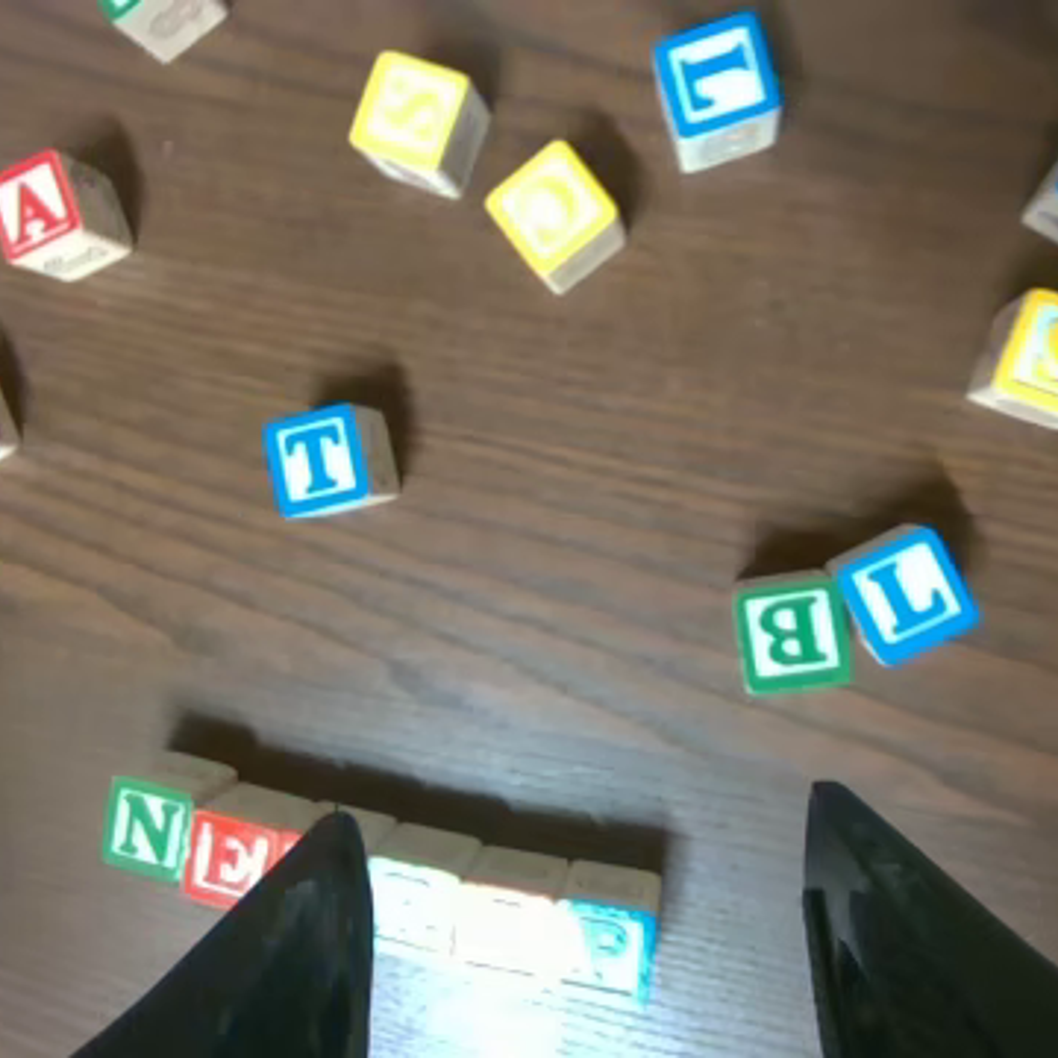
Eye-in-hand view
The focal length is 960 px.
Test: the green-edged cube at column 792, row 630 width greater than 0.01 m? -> Yes
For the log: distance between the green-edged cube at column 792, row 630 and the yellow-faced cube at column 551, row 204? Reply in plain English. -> It comes to 0.14 m.
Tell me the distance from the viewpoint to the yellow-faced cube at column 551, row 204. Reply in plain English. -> I'd estimate 0.28 m.
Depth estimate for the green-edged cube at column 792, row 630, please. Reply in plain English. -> Roughly 0.27 m from the viewpoint.
